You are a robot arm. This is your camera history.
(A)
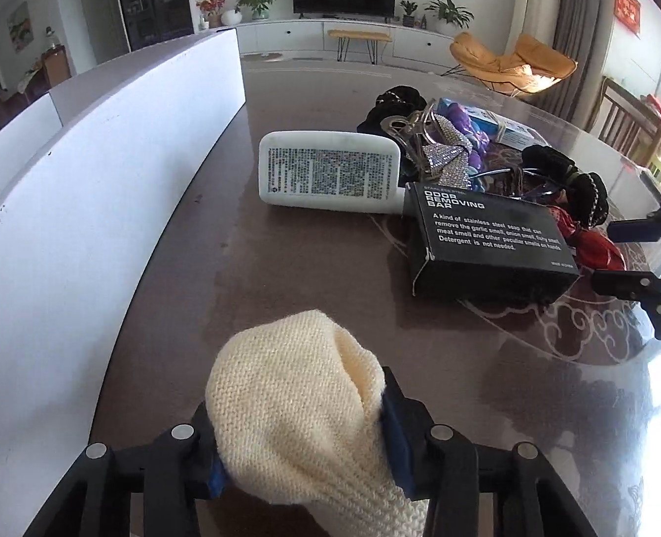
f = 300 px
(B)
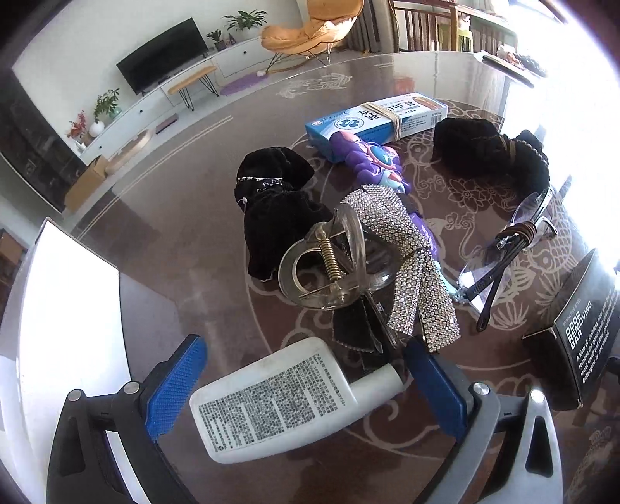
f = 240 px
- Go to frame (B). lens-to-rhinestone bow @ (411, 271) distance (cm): 10
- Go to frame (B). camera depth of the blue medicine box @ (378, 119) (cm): 16
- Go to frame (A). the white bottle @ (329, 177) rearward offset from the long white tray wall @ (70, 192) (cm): 9
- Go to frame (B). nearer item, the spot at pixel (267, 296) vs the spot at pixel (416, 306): spot at pixel (416, 306)
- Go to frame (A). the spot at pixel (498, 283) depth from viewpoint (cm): 15
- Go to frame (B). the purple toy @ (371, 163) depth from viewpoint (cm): 14
